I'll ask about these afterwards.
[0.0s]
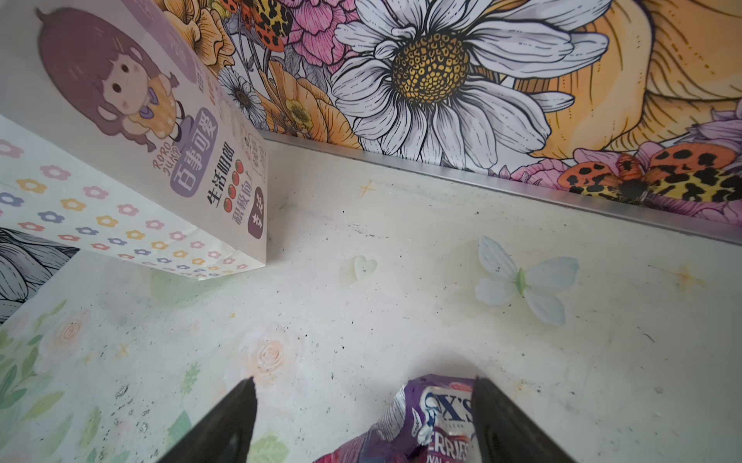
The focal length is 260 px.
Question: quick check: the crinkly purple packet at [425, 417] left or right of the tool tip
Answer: Right

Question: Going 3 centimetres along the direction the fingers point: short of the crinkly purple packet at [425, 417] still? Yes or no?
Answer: Yes

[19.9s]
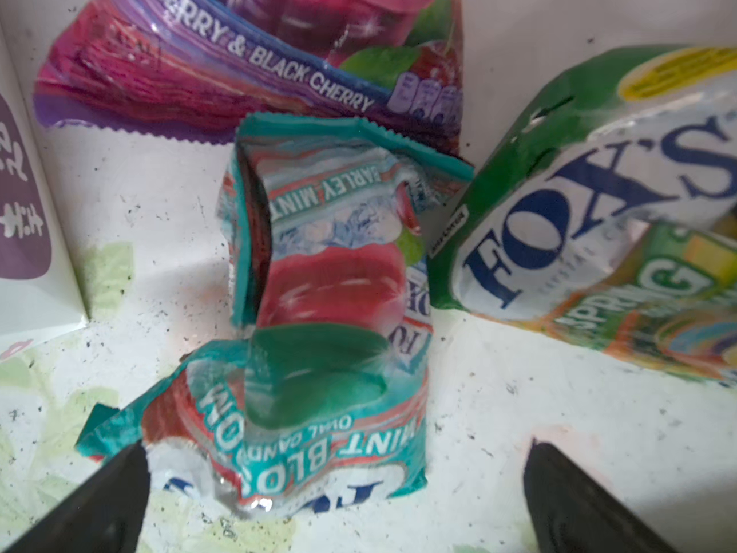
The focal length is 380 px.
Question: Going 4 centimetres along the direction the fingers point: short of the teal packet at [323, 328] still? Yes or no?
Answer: No

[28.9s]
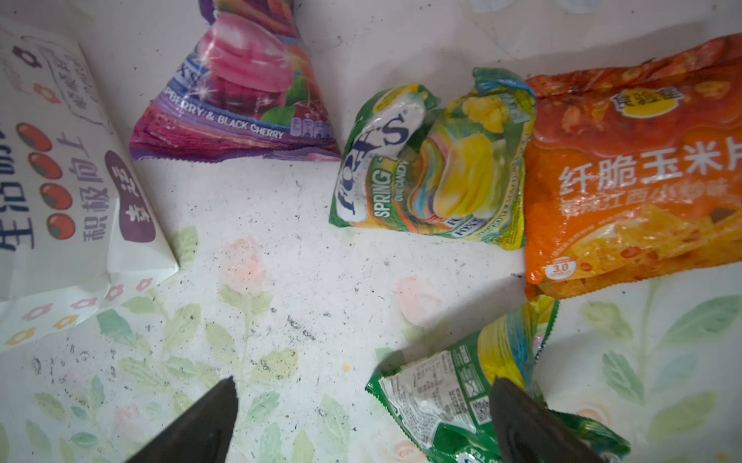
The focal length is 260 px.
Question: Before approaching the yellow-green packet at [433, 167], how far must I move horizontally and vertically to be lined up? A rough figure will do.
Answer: Right 4 centimetres, up 6 centimetres

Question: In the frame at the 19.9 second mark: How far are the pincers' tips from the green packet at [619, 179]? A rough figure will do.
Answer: Roughly 9 centimetres

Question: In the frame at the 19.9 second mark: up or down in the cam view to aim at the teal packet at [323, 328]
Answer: Up

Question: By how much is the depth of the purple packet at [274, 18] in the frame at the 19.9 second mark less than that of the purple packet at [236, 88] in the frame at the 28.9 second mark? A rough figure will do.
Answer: 6 centimetres

